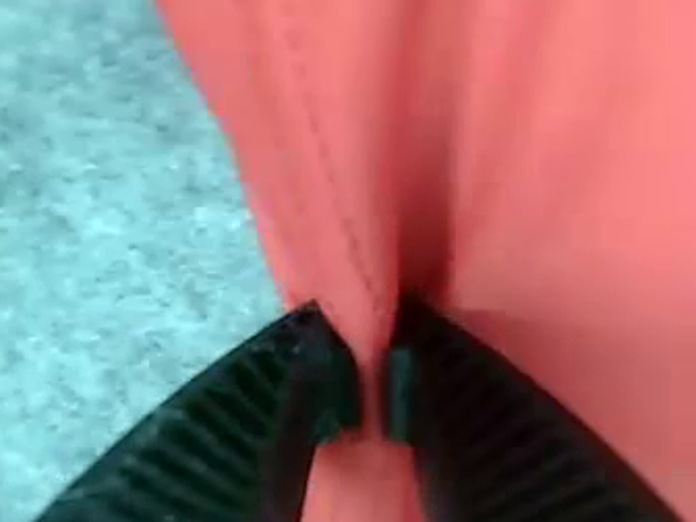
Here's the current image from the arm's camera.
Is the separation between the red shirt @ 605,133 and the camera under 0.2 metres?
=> yes
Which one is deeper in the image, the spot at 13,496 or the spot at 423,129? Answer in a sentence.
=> Of the spot at 423,129 and the spot at 13,496, the more distant from the viewpoint is the spot at 13,496.
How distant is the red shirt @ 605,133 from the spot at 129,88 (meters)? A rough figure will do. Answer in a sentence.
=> The distance separating the spot at 129,88 and the red shirt @ 605,133 is roughly 0.05 metres.
